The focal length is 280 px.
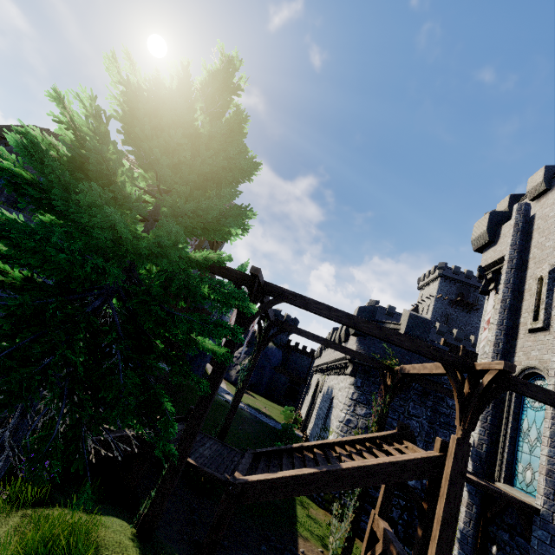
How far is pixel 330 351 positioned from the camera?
30.3 metres

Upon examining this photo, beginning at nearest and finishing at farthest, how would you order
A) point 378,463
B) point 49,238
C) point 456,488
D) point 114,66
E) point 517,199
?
point 49,238 < point 114,66 < point 456,488 < point 378,463 < point 517,199

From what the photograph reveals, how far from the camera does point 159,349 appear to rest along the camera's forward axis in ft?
18.1

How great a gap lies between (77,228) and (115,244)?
58cm

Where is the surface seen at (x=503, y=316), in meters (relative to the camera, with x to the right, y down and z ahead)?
(9.41, 1.61, 11.56)

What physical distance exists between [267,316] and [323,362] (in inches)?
951

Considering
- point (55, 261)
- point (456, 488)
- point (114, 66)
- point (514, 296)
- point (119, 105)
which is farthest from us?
point (514, 296)

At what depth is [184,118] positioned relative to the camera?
14.0ft

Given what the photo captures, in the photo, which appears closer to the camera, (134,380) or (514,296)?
(134,380)

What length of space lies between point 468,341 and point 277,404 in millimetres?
35107

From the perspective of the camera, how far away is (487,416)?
10.4 m

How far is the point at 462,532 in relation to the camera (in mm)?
9375

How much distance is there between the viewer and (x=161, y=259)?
4.00m

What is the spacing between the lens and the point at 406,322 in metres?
15.9

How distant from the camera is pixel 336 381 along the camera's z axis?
75.4 ft

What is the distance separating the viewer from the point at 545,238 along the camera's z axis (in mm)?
11500

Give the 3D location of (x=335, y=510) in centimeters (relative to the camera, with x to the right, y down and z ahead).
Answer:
(241, 971, 1158)

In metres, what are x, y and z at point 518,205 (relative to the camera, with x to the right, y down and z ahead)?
(11.56, -3.48, 13.33)

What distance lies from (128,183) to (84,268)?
5.12ft

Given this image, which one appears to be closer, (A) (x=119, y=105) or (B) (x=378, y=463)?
(A) (x=119, y=105)

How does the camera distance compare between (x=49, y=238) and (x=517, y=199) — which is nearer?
(x=49, y=238)

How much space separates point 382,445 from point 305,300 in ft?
20.1

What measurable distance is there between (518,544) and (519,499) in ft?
6.94
